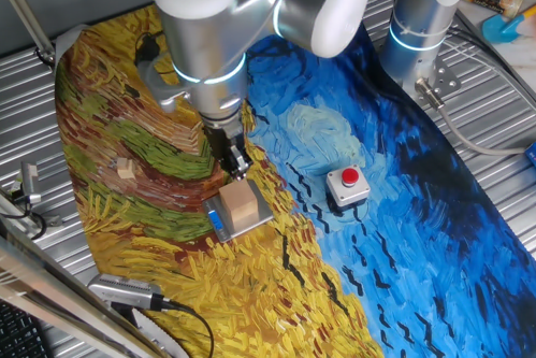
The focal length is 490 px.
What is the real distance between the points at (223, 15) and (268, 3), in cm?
6.6
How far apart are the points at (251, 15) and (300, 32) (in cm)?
6.4
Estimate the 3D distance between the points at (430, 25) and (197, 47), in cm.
58.9
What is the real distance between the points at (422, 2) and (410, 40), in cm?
10.3
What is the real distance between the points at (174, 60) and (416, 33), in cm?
58.5
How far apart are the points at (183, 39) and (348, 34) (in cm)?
21.1
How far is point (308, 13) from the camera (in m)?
0.609
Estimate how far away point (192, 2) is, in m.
0.550
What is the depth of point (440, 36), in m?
1.057
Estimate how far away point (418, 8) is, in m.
0.989
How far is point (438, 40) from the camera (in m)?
1.068
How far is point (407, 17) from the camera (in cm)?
102.4
